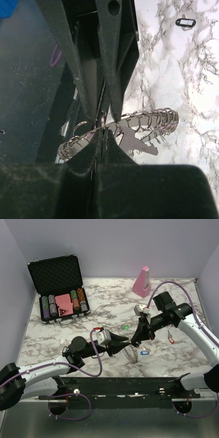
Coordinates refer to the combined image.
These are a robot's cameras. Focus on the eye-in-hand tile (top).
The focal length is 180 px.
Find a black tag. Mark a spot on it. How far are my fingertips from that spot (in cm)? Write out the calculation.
Where the fingertips would meet: pixel (104, 134), depth ≈ 14.9 cm
Black tag: pixel (185, 22), depth ≈ 44.4 cm
Ahead = object depth − fingertip depth = 44.4 − 14.9 = 29.5 cm
Right of the fingertips ≈ 19.1 cm
Down from the fingertips ≈ -24.1 cm
Distance = √(ahead² + right² + down²) = √(29.5² + 19.1² + (-24.1)²) = 42.6 cm
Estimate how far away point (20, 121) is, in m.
0.478
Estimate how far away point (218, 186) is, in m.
0.314
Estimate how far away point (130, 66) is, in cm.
17.1
